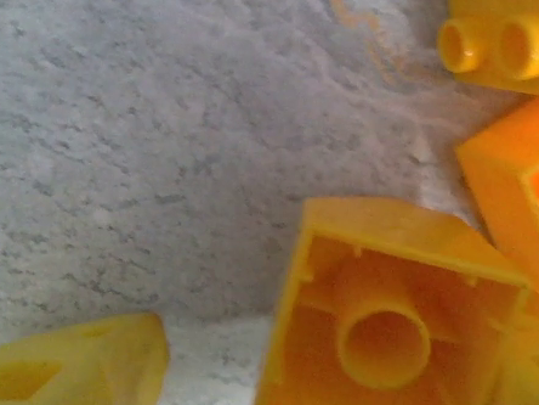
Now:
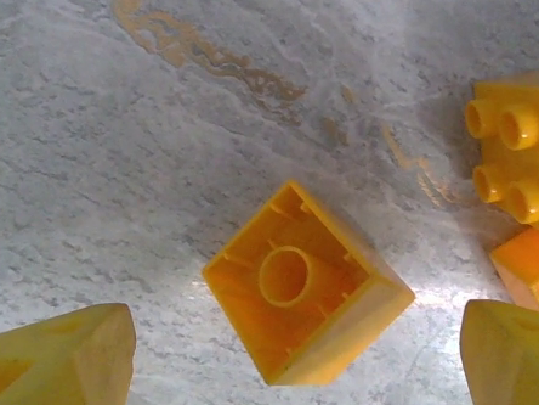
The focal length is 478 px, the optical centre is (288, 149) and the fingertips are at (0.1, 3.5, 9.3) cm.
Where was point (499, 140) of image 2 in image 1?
out of view
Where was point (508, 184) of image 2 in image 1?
[500, 22]
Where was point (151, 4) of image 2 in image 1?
out of view
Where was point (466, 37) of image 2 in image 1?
out of view
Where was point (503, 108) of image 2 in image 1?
out of view
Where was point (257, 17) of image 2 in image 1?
out of view
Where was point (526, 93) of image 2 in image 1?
out of view
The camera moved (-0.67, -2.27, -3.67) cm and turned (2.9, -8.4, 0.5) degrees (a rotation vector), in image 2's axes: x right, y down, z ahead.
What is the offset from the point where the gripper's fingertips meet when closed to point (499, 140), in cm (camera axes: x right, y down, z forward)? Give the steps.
Match in image 1: out of view, so can't triangulate
Depth by eye: about 10.9 cm
Right of the camera = (x - centre x) * depth / focal length = (499 - 288) * 10.9 / 478 = 4.8 cm
Down from the camera = (y - centre y) * depth / focal length = (140 - 149) * 10.9 / 478 = -0.2 cm
From the fingertips = (right, down, depth) - fingertips = (4.8, -0.2, 10.9) - (0.1, 3.5, 9.3) = (4.7, -3.7, 1.6) cm
Between the fingers? no
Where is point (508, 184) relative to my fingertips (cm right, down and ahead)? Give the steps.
Match in image 1: (500, 22)
Lens distortion: small
Without the rotation = (500, 22) rotated by (-2.9, 8.4, -0.5) degrees = (586, 36)
Shift in y = 36 - 184 = -148 px
Pixels from centre = 36 - 149 = -113 px
Depth = (focal length * move down - pixels from centre * move ahead) / shift = (478 * (-2.27) - (-113) * (-3.67)) / (-148) = (-1085.06 - 414.71) / (-148) = -1499.77 / (-148) = 10.1 cm
Right of the camera = (x - centre x) * depth / focal length = (508 - 288) * 10.1 / 478 = 4.6 cm
Down from the camera = (y - centre y) * depth / focal length = (184 - 149) * 10.1 / 478 = 0.7 cm
From the fingertips = (right, down, depth) - fingertips = (4.6, 0.7, 10.1) - (0.1, 3.5, 9.3) = (4.5, -2.8, 0.8) cm
Between the fingers? no
